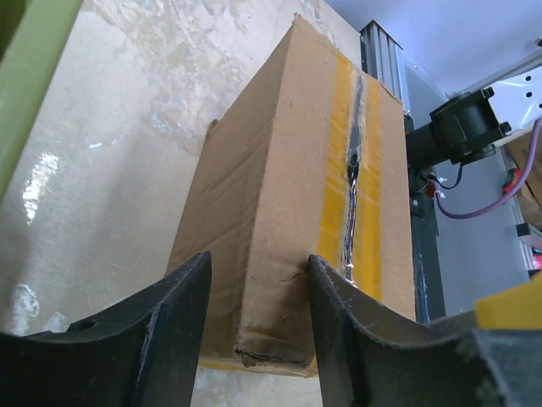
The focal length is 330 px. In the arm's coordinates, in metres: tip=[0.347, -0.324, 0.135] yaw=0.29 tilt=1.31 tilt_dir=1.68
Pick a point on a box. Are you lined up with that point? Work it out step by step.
Box: pixel (268, 203)
Where the gripper would land if lowered vertically: (258, 260)
Error right in the image ~ -0.002 m
Error up in the image ~ 0.024 m
Image right, in the arm's axes = (cos(yaw), sin(yaw)) = (cos(0.29), sin(0.29)) = (0.958, 0.286)
Image up, in the arm's axes = (-sin(yaw), cos(yaw)) = (-0.286, 0.958)
Move = error right * image right + error up * image up = -0.002 * (0.958, 0.286) + 0.024 * (-0.286, 0.958) = (-0.009, 0.022) m
New position = tip + move = (0.347, -0.324) + (-0.009, 0.022) = (0.338, -0.302) m
Distance to move = sqrt((-0.009)**2 + 0.022**2) = 0.024 m
Lined up (within 0.02 m)? 0.024 >= 0.02, so no
